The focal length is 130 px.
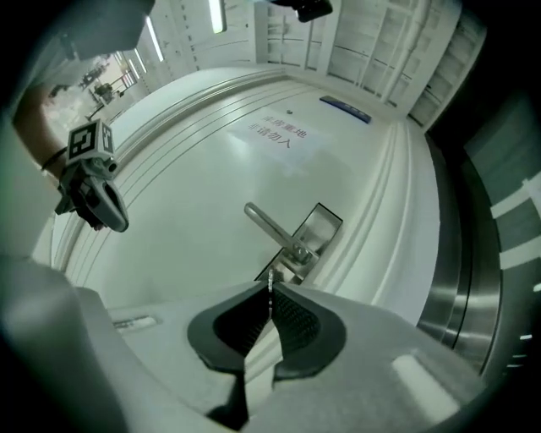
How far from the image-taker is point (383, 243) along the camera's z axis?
0.20m

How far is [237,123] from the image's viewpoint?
1.320 ft

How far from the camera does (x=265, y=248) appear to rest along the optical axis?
0.25 m

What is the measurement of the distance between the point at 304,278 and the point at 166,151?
583 millimetres

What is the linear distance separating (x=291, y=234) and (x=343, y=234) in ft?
0.38

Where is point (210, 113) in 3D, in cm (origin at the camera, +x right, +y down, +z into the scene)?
(-27.5, -45.4, 44.6)

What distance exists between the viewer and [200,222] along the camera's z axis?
26.7 centimetres

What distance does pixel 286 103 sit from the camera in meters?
0.47

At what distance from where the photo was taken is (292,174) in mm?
312

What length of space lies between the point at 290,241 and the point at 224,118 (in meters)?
0.53

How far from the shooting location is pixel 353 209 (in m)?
0.28

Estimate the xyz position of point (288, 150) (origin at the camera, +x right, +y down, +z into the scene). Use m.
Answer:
(0.049, -0.186, 0.343)

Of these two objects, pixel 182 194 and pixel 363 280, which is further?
pixel 182 194

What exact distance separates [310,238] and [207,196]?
25.7 centimetres

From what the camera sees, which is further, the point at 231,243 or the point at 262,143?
the point at 262,143

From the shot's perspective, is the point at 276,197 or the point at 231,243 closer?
the point at 231,243

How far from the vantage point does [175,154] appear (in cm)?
35.1

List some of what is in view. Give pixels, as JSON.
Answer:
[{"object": "key", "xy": [270, 282]}]
